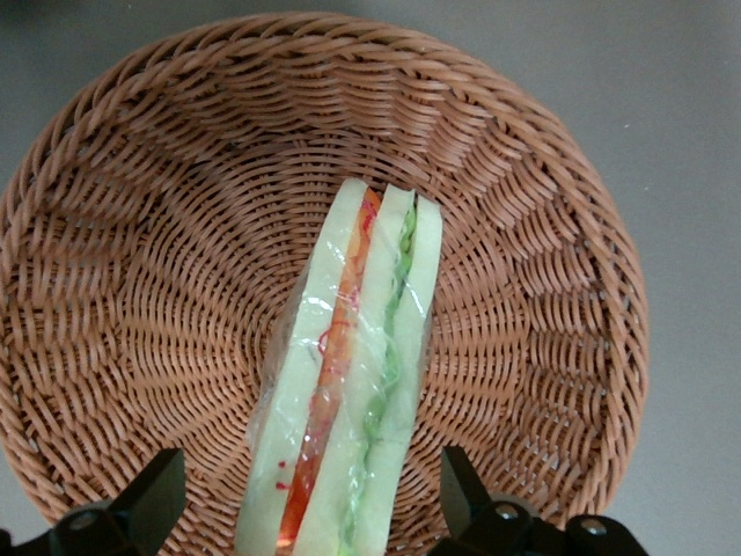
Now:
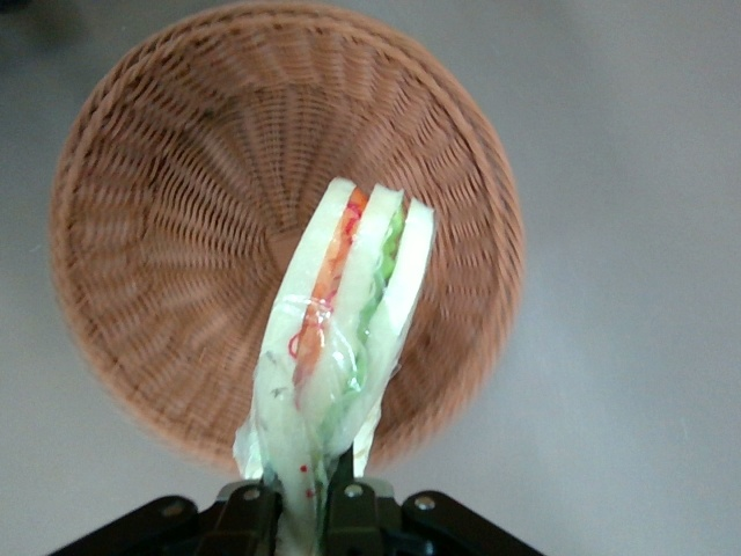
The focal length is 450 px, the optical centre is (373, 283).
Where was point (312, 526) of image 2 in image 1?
out of view
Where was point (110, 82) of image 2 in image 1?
[98, 93]
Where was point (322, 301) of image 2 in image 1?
moved
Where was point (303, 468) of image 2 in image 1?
moved
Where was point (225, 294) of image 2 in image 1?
[217, 384]
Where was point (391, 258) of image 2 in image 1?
moved
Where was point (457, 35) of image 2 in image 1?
[580, 102]
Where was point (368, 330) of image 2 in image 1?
moved
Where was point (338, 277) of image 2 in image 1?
moved
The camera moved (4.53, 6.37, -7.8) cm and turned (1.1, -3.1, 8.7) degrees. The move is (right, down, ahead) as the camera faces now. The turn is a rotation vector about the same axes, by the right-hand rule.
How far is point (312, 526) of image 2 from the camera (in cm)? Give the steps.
Match in image 1: out of view, so can't triangulate
Estimated depth ≈ 11.9 cm
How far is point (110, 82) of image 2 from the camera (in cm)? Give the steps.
Match in image 1: (98, 93)
Lens distortion: small
With the camera's turn undone = (98, 93) rotated by (-1.1, 3.1, -8.7) degrees = (108, 149)
Disparity in y = 149 − 82 = 67 px
Pixels from centre = 149 − 283 = -134 px
Depth = (focal length × move down − pixels from centre × move ahead) ÷ disparity = (450 × 6.37 − (-134) × (-7.8)) ÷ 67 = (2866.5 − 1045.2) ÷ 67 = 1821.3 ÷ 67 = 27.2 cm
